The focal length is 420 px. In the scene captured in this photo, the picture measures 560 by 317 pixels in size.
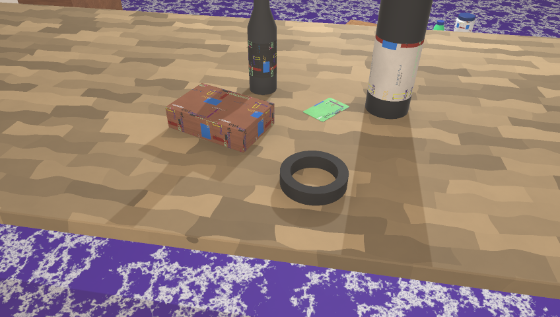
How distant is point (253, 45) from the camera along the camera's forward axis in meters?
0.846

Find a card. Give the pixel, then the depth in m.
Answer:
(325,109), 0.860 m

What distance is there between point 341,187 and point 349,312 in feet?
2.580

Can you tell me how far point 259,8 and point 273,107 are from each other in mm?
197

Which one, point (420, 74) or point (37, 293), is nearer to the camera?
point (420, 74)

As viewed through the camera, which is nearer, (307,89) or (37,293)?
(307,89)

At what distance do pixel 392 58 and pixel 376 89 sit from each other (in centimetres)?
7.3

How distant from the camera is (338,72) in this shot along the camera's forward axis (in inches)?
39.36

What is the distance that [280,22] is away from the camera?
49.89 inches

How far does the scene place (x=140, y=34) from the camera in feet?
3.889

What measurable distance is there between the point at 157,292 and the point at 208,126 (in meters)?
0.803

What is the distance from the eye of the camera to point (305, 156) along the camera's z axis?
0.692 m

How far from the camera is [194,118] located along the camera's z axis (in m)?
0.753

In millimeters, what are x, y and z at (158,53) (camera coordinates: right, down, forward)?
(-311, -269, 1077)

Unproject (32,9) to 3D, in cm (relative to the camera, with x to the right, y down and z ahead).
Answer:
(-79.3, -47.8, 134.6)

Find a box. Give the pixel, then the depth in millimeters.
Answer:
(221, 116), 749 millimeters

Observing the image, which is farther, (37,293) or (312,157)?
(37,293)

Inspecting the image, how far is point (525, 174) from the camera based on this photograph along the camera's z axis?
0.699m

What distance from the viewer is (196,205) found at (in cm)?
63.2
